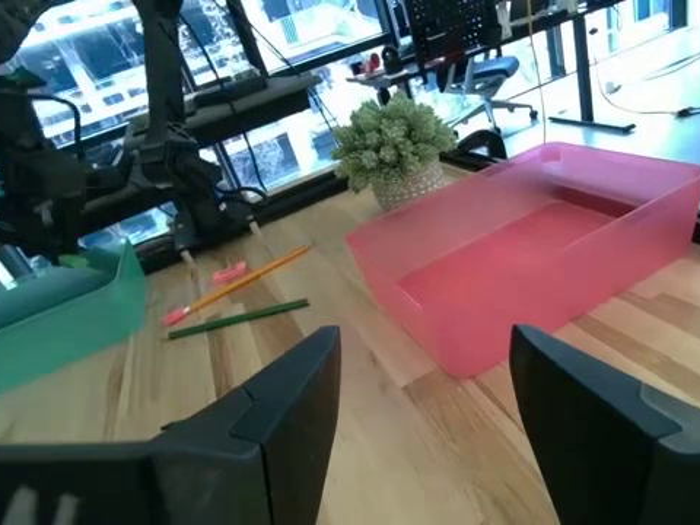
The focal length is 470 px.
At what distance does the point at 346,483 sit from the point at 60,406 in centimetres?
32.9

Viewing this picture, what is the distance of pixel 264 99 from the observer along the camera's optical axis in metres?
1.143

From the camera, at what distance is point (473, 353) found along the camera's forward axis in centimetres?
31.9

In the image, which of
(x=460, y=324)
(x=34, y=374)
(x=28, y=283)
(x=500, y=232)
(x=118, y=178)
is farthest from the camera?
(x=28, y=283)

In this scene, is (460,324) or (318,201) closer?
(460,324)

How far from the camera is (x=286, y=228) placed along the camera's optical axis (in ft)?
2.324

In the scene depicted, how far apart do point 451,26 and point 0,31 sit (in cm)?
237.1

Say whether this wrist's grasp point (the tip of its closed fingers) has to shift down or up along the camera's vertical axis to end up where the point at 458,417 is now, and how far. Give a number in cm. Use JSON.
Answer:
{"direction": "down", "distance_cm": 8.2}

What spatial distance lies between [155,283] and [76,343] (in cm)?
14.9

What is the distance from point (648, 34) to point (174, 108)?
14.968 ft

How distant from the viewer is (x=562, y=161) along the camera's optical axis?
1.620 ft

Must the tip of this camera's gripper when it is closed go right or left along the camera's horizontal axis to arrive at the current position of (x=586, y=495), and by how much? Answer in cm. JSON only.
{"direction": "right", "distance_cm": 1.9}

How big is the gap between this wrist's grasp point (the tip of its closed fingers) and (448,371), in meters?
0.239

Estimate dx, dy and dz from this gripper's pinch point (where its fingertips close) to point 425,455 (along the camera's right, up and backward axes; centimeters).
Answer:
(2.7, -9.9, -17.7)

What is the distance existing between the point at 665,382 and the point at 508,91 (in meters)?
3.635

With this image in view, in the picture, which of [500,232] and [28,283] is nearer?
[500,232]

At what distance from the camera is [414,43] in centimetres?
247.5

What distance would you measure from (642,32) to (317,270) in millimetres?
4573

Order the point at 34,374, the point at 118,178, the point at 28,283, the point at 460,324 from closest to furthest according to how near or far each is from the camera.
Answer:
the point at 460,324 < the point at 34,374 < the point at 118,178 < the point at 28,283

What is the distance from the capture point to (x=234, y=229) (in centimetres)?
73.4

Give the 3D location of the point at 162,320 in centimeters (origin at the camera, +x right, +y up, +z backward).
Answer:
(-21.7, -6.7, -56.7)

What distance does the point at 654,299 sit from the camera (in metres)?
0.334

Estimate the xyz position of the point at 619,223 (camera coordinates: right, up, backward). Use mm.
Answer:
(189, 27, -317)

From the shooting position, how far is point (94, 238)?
736 millimetres

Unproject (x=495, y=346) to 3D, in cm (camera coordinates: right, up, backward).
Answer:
(10.1, -5.8, -32.2)

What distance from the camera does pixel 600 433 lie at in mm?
68

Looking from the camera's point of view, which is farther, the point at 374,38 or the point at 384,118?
the point at 374,38
